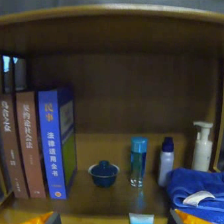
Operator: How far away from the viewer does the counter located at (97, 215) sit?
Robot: 39.4cm
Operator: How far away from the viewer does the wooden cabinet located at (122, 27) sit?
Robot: 27.1cm
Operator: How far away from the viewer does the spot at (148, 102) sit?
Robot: 57.3cm
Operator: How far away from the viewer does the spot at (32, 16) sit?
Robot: 20.9cm
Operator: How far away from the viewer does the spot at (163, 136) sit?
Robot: 58.4cm
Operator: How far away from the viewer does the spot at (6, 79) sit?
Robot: 46.0cm
